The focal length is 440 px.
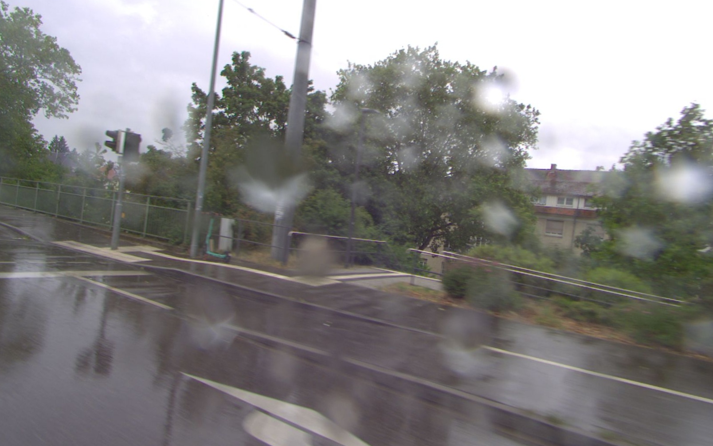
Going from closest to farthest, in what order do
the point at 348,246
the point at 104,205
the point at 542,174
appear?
the point at 348,246
the point at 104,205
the point at 542,174

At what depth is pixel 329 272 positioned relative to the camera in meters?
11.3

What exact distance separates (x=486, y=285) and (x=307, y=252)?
7.12 meters

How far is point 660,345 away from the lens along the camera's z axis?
266 inches

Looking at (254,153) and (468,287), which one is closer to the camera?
(468,287)

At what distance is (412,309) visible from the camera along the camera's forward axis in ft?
25.6

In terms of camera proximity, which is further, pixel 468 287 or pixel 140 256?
pixel 140 256

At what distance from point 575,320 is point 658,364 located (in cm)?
147

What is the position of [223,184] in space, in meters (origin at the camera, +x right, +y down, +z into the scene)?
(-4.07, -1.11, 13.45)

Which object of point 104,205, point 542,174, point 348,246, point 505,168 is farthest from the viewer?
point 542,174

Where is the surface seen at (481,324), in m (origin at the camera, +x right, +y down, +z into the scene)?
(2.33, 1.82, 8.10)

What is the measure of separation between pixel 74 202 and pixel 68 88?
20.9 meters

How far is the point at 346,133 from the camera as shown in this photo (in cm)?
2159

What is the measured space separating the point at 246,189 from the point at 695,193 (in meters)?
13.6

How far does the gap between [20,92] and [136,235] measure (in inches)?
873

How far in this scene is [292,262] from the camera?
12115mm

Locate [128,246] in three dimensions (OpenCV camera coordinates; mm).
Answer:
(-6673, 669, 12926)

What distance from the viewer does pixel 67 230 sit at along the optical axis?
16879mm

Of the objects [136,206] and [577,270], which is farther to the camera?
[136,206]

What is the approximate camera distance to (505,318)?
789 centimetres

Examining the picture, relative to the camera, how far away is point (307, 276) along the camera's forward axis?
10.1 meters

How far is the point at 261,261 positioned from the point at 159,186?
7.23 meters

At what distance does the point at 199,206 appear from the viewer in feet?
39.8
